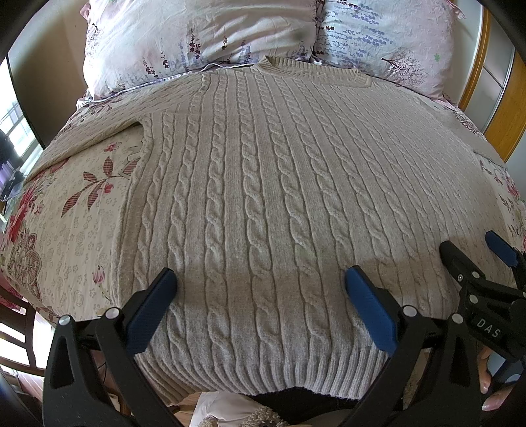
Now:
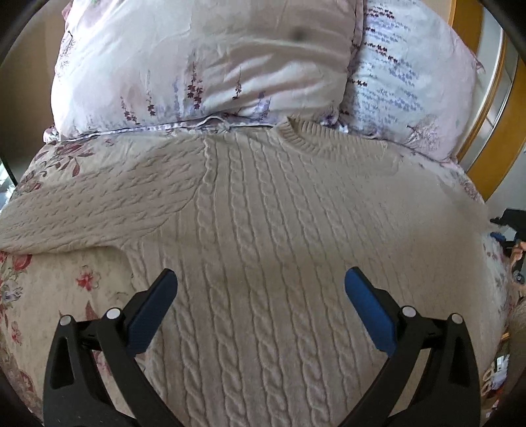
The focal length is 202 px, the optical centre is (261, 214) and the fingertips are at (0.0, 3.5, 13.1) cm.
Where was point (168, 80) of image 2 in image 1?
[175, 42]
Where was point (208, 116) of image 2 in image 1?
[207, 63]
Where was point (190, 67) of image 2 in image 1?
[189, 32]
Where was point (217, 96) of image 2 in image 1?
[211, 48]
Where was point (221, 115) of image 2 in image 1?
[217, 62]
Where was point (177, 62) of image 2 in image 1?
[180, 30]
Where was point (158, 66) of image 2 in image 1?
[167, 35]
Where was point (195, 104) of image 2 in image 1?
[196, 55]
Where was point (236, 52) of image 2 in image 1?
[220, 17]
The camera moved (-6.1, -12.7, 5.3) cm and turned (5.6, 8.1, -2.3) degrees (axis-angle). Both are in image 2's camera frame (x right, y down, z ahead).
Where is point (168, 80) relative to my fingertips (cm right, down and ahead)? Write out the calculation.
Same point in image 1: (175, 42)
Lens distortion: too large to triangulate
Depth by eye ≈ 19.0 cm
Right of the camera ≈ -11.6 cm
Down from the camera ≈ -16.7 cm
Offset = (right, down, depth) - fingertips = (-11.6, -16.7, 19.0) - (0.0, 3.5, 13.1) = (-11.6, -20.2, 5.9) cm
Between the fingers? no
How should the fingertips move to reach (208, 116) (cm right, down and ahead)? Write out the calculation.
Same point in image 1: (207, 63)
Lens distortion: too large to triangulate
Depth by eye ≈ 26.4 cm
Right of the camera ≈ -7.9 cm
Down from the camera ≈ -14.4 cm
Offset = (right, down, depth) - fingertips = (-7.9, -14.4, 26.4) - (0.0, 3.5, 13.1) = (-7.9, -17.9, 13.3) cm
Between the fingers? no
